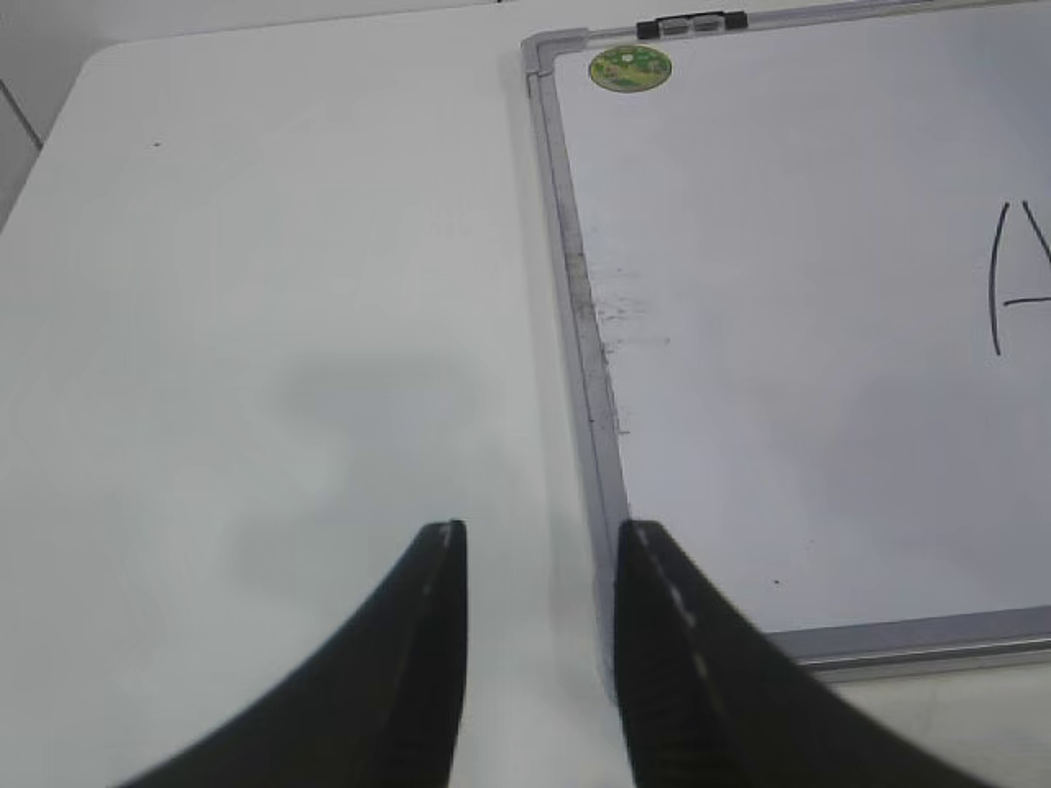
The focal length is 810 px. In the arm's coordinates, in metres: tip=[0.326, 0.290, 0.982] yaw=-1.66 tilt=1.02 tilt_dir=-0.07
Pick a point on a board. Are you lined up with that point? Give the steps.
Board: at (805, 345)
Where the gripper would land if lowered straight down: below the picture
Offset right in the picture ≈ 0.126 m
Offset up in the picture ≈ 0.201 m
Picture right, in the arm's axes = (cos(yaw), sin(yaw)) = (cos(-1.66), sin(-1.66)) = (-0.089, -0.996)
Picture up, in the arm's axes = (-sin(yaw), cos(yaw)) = (0.996, -0.089)
Move = offset right × picture right + offset up × picture up = 0.126 × (-0.089, -0.996) + 0.201 × (0.996, -0.089) = (0.189, -0.143) m
Target = tip + move = (0.326, 0.290) + (0.189, -0.143) = (0.515, 0.147) m
Length of the move = √(0.189² + (-0.143)²) = 0.237 m
Lined up (within 0.02 m)? 0.237 ≥ 0.02, so no
